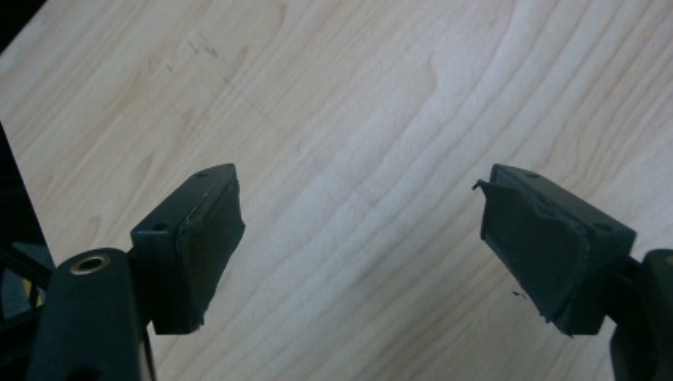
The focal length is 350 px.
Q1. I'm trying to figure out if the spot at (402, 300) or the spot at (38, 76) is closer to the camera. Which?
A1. spot at (402, 300)

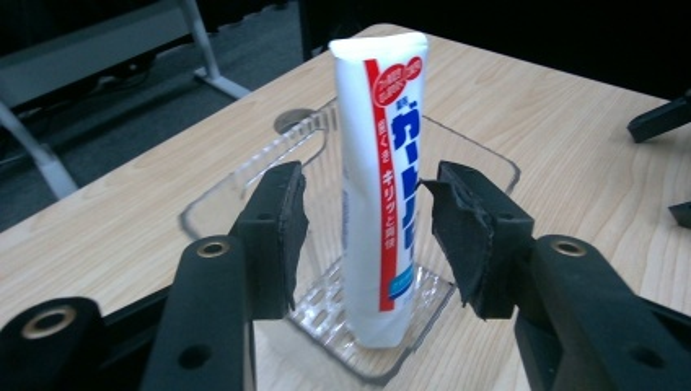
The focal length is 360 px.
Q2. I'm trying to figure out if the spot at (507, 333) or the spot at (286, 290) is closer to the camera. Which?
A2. spot at (286, 290)

